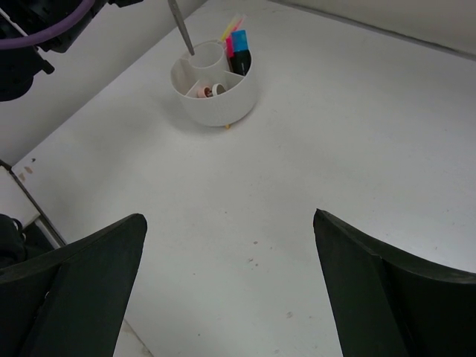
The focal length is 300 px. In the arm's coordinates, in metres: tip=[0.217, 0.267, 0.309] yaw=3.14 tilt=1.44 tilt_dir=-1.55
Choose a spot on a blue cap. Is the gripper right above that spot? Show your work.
Blue cap: at (239, 36)
Where the gripper would land: (281, 308)
Gap right in the picture ≈ -0.023 m
Gap up in the picture ≈ 0.400 m
Picture right, in the arm's axes = (cos(yaw), sin(yaw)) = (cos(3.14), sin(3.14)) = (-1.000, 0.002)
Picture up, in the arm's axes = (-sin(yaw), cos(yaw)) = (-0.002, -1.000)
Move = gap right × picture right + gap up × picture up = -0.023 × (-1.000, 0.002) + 0.400 × (-0.002, -1.000) = (0.022, -0.400) m
New position = tip + move = (0.217, 0.267) + (0.022, -0.400) = (0.239, -0.133) m
Length of the move = √(0.022² + (-0.400)²) = 0.401 m
Lined up (within 0.02 m)? 0.401 ≥ 0.02, so no
